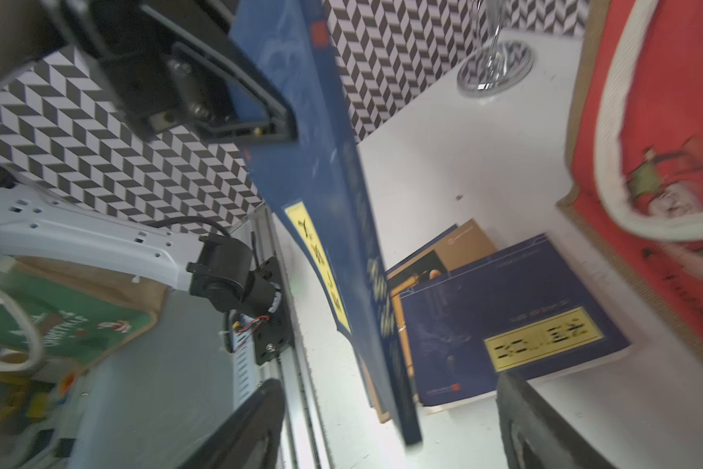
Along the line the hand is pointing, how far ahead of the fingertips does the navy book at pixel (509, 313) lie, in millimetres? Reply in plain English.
In the pointing direction, the distance still to close between the jaws and the navy book at pixel (509, 313) is 145 mm.
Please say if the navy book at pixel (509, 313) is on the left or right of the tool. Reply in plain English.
For alignment with the navy book at pixel (509, 313), the direction of travel is right.
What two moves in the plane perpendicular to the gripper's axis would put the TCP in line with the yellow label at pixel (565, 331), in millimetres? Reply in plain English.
Aligning the claw with the yellow label at pixel (565, 331) in the gripper frame takes 173 mm to the right and 87 mm down.
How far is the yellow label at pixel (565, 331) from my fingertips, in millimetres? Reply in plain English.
The separation between the fingertips and the yellow label at pixel (565, 331) measures 226 mm.
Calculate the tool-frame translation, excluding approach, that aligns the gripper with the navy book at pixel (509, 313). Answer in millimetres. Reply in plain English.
To center the navy book at pixel (509, 313) on the tool axis, the gripper moves 138 mm to the right and 93 mm down.
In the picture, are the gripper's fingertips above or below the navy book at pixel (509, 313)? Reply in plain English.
In the picture, the gripper's fingertips are below the navy book at pixel (509, 313).
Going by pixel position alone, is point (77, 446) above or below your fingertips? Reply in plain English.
In the photo, point (77, 446) is below the fingertips.
